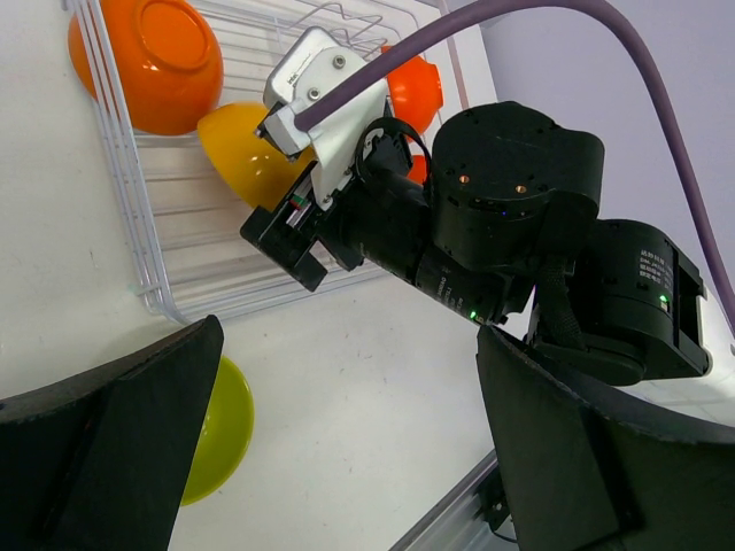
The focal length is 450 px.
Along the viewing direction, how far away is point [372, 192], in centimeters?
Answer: 25.9 cm
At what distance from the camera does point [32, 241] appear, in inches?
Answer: 12.4 in
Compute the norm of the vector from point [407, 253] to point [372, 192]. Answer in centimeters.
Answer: 4.1 cm
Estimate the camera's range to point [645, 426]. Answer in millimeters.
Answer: 67 mm
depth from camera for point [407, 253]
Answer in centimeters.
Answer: 25.3 cm
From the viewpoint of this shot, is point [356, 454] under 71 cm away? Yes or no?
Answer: yes
